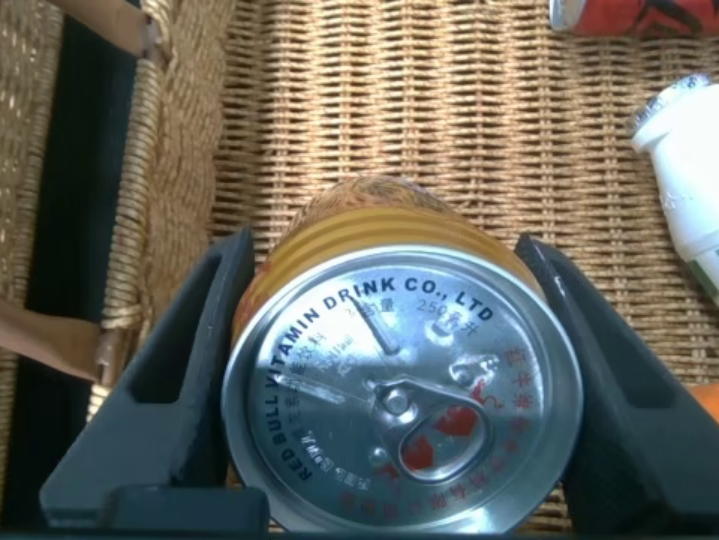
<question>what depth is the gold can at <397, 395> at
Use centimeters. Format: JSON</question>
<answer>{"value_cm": 8.1}</answer>
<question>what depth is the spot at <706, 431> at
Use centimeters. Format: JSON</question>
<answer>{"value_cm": 7.3}</answer>
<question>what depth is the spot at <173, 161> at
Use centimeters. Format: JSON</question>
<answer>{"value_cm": 17.4}</answer>
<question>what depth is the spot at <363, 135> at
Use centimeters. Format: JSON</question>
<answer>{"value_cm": 22.2}</answer>
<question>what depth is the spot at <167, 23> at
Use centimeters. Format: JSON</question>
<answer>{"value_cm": 16.7}</answer>
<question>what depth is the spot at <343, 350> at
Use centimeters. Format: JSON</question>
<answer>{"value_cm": 8.1}</answer>
